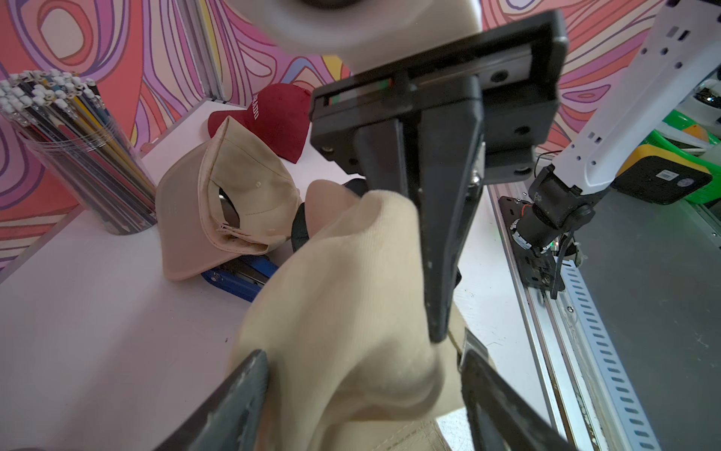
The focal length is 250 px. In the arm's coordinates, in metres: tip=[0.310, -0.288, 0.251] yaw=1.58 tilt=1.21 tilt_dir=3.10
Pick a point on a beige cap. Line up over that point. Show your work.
Beige cap: pixel (231, 163)
Where the gripper would land: (333, 431)
Gap right in the image: about -0.179 m
Gap up in the image: about 0.294 m
Image right, in the arm's axes = (cos(yaw), sin(yaw)) = (cos(1.58), sin(1.58)) = (-0.009, 1.000)
Image up, in the arm's axes = (-sin(yaw), cos(yaw)) = (-1.000, -0.009)
Move = gap right * image right + gap up * image up = -0.179 * (-0.009, 1.000) + 0.294 * (-1.000, -0.009) = (-0.292, -0.182) m
Target = tip + move = (0.310, -0.288) + (-0.292, -0.182) = (0.018, -0.470) m
Length of the move = sqrt((-0.292)^2 + (-0.182)^2) = 0.344 m
Lined up to begin with (within 0.02 m)? 0.344 >= 0.02, so no
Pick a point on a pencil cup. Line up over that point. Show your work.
Pencil cup: pixel (96, 163)
Where the gripper would land: (333, 431)
Gap right in the image: about -0.306 m
Gap up in the image: about 0.227 m
Image right, in the arm's axes = (cos(yaw), sin(yaw)) = (cos(1.58), sin(1.58)) = (-0.009, 1.000)
Image up, in the arm's axes = (-sin(yaw), cos(yaw)) = (-1.000, -0.009)
Move = gap right * image right + gap up * image up = -0.306 * (-0.009, 1.000) + 0.227 * (-1.000, -0.009) = (-0.224, -0.308) m
Target = tip + move = (0.310, -0.288) + (-0.224, -0.308) = (0.086, -0.596) m
Length of the move = sqrt((-0.224)^2 + (-0.308)^2) = 0.381 m
Lined up to begin with (within 0.02 m)? 0.381 >= 0.02, so no
